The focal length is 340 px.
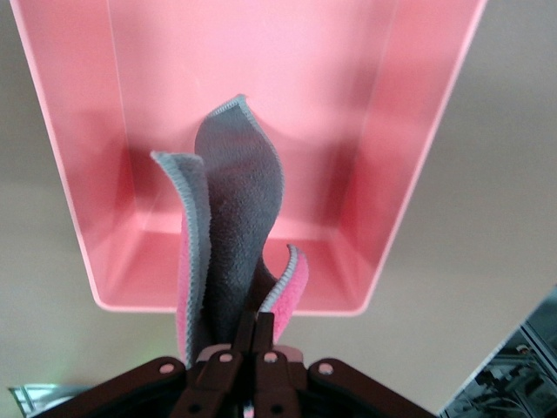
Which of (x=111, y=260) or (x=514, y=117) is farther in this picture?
(x=514, y=117)

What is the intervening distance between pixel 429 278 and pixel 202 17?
0.401 m

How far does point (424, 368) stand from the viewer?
0.576m

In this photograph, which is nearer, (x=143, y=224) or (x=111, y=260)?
(x=111, y=260)

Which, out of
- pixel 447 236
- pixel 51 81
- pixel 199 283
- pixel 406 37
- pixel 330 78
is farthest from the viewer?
pixel 447 236

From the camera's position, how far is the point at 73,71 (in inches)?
8.42

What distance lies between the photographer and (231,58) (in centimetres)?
27.9

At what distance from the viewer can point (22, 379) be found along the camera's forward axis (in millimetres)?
509

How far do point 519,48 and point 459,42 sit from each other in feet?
0.466

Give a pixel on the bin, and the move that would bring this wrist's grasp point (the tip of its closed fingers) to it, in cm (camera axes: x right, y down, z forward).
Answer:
(410, 131), offset (10.8, -11.9, 8.8)

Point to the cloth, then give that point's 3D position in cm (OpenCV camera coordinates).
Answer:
(236, 225), at (-2.4, 0.9, 18.6)

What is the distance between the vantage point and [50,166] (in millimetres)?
321

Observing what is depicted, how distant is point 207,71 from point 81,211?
0.149 metres

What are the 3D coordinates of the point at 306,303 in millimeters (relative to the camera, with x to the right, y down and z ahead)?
(25, 89, 322)

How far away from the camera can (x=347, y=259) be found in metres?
0.356

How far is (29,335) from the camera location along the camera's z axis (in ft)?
1.489

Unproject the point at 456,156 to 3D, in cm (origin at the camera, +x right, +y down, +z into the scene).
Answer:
(18.3, -5.6, 34.8)

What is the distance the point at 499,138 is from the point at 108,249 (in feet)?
1.280

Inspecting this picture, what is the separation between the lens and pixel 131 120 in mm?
299
